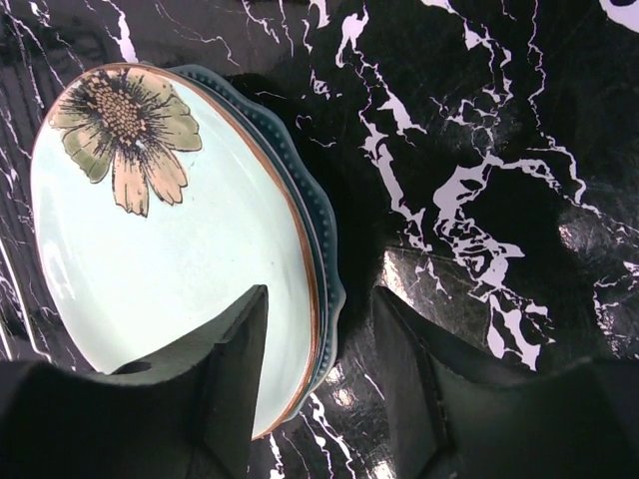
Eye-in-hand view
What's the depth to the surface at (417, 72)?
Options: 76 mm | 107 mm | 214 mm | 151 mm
151 mm
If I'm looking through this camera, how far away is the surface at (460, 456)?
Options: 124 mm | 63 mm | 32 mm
63 mm
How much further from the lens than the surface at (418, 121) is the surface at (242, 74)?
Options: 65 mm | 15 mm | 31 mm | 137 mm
31 mm
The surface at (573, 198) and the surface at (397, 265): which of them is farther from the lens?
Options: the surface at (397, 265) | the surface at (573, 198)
the surface at (397, 265)
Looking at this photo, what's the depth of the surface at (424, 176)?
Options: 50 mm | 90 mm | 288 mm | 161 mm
161 mm
